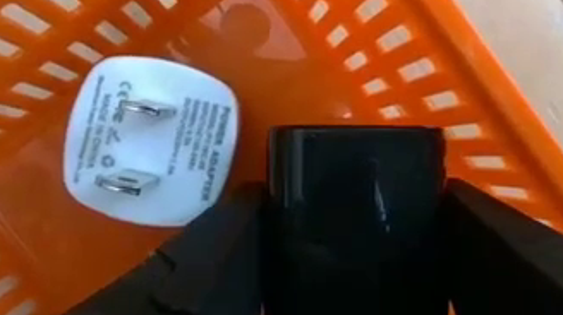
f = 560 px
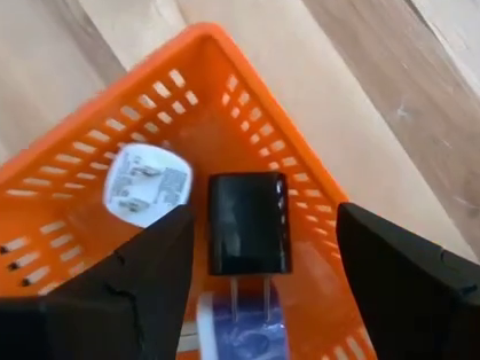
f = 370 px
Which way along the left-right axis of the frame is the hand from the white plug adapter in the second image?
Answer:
right
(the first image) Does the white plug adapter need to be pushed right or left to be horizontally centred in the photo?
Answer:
right
